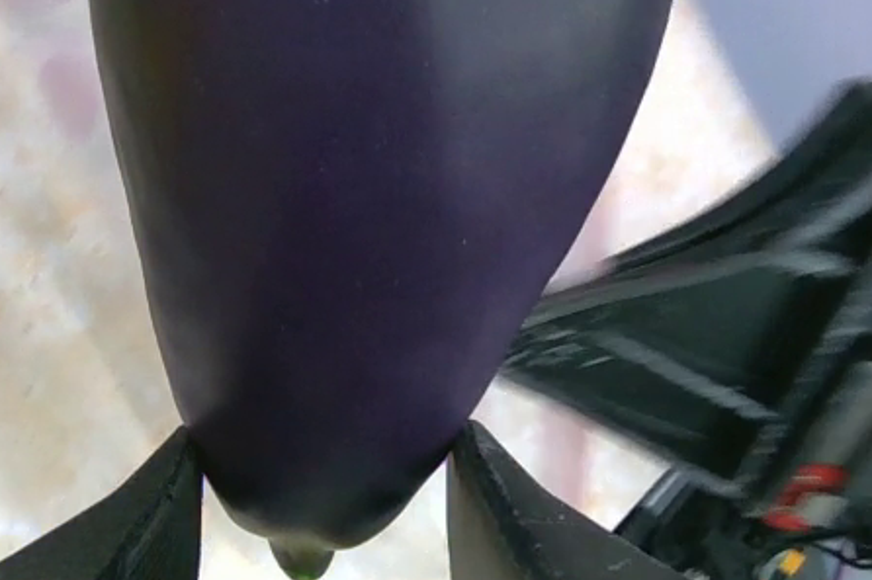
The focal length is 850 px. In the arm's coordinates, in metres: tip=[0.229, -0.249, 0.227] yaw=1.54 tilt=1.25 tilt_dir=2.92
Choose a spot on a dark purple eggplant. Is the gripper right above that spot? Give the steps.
Dark purple eggplant: pixel (378, 24)
Where the gripper would land: (332, 441)
Offset right in the image ~ -0.033 m, ignoring height (the point only appears right of the landing spot because of the viewpoint)
Offset up in the image ~ 0.029 m
Image right, in the arm's axes = (cos(yaw), sin(yaw)) = (cos(1.54), sin(1.54)) = (0.031, 1.000)
Image up, in the arm's axes = (-sin(yaw), cos(yaw)) = (-1.000, 0.031)
Move = offset right * image right + offset up * image up = -0.033 * (0.031, 1.000) + 0.029 * (-1.000, 0.031) = (-0.030, -0.032) m
New position = tip + move = (0.229, -0.249) + (-0.030, -0.032) = (0.199, -0.281) m
Length of the move = sqrt((-0.030)**2 + (-0.032)**2) = 0.044 m
Lined up (within 0.02 m)? 0.044 >= 0.02, so no
